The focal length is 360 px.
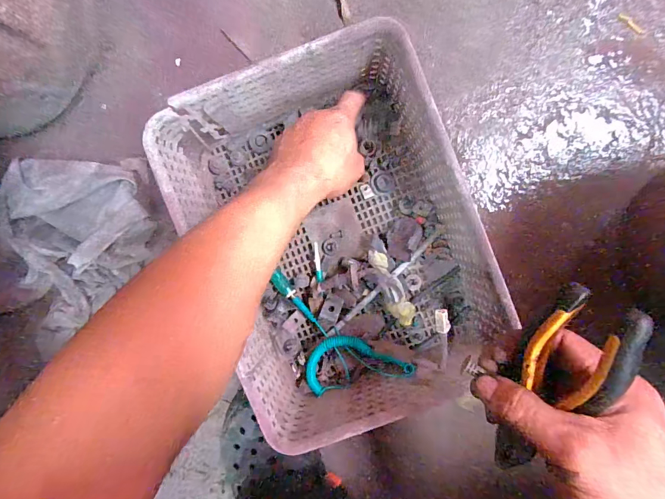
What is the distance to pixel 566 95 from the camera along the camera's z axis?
402 millimetres

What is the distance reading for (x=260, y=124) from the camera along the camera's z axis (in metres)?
0.423

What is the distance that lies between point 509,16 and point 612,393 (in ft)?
1.350

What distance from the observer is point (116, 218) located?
0.440 metres

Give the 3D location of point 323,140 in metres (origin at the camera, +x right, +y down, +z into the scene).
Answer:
(-0.008, -0.096, 0.316)

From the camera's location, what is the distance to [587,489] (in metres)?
0.177

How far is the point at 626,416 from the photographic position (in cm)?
18.9

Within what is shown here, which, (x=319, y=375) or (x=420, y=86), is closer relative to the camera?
(x=420, y=86)

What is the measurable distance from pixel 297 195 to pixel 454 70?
0.930 ft

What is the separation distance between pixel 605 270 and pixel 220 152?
457 millimetres

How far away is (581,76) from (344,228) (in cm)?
31.5

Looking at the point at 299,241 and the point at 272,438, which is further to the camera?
the point at 299,241

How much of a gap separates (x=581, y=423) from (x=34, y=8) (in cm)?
56.8

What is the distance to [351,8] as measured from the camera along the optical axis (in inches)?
16.47

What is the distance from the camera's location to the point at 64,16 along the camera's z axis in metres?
0.395

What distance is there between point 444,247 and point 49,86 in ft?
1.616

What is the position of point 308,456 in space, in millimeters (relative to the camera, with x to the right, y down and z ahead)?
(-27, 235, 414)

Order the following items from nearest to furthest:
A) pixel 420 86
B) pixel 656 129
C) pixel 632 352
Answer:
pixel 632 352, pixel 420 86, pixel 656 129

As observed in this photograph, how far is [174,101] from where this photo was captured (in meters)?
0.339

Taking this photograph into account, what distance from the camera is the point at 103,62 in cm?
44.7

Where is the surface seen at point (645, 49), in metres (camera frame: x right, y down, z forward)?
(0.344, -0.220, 0.393)

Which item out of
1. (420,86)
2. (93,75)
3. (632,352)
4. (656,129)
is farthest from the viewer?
(93,75)
